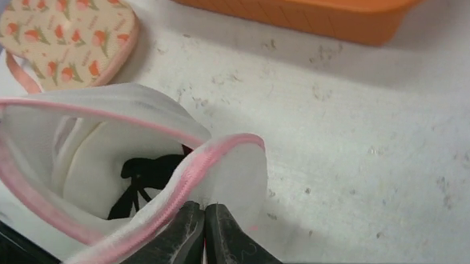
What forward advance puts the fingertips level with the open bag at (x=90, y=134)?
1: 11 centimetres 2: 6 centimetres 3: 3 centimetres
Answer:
1: 11 centimetres
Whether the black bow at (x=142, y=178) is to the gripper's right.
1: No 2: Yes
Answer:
1: No
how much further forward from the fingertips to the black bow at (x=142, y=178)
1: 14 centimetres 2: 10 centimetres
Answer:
1: 14 centimetres
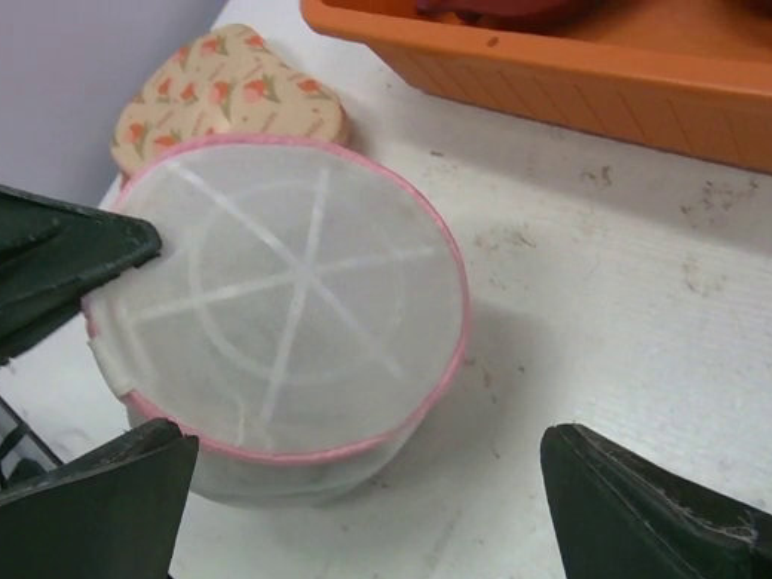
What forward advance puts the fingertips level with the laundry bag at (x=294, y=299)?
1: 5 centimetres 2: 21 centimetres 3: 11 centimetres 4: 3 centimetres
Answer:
3: 11 centimetres
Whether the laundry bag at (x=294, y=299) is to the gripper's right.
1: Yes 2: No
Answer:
2: No
